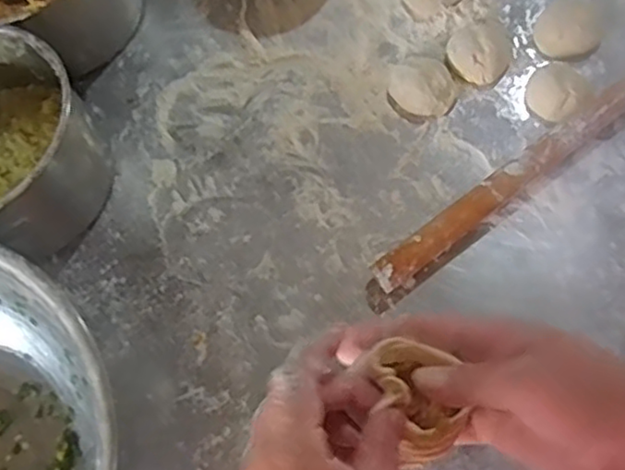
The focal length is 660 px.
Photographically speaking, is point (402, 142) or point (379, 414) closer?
point (379, 414)

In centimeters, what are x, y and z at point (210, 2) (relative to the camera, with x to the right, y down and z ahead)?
(-11.4, -27.0, 78.3)

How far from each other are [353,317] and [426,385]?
0.31 metres

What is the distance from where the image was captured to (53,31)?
27.86 inches

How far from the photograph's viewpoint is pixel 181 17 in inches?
30.85

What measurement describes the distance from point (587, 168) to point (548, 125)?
0.197ft

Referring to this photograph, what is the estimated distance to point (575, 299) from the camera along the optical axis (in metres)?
0.59

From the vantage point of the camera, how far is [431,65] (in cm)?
67.2

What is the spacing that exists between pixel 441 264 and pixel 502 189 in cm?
9.4

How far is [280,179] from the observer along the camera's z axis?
2.260 ft

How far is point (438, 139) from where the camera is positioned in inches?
26.53

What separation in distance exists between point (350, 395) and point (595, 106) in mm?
438

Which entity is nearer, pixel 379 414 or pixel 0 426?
pixel 379 414

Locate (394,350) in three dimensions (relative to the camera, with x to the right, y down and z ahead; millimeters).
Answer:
(44, 60, 343)

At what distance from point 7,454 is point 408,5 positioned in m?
0.59

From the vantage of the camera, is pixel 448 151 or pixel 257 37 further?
pixel 257 37

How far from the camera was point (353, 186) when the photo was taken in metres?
0.67

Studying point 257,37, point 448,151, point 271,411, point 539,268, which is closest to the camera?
point 271,411

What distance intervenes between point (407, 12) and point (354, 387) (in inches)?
20.43

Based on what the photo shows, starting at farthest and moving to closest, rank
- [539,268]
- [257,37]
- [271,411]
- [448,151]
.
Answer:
1. [257,37]
2. [448,151]
3. [539,268]
4. [271,411]

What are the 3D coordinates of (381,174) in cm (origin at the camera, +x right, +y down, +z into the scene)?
(7.2, -6.1, 67.2)

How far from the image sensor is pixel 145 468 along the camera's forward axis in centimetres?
61.4

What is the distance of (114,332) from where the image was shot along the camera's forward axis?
26.14 inches
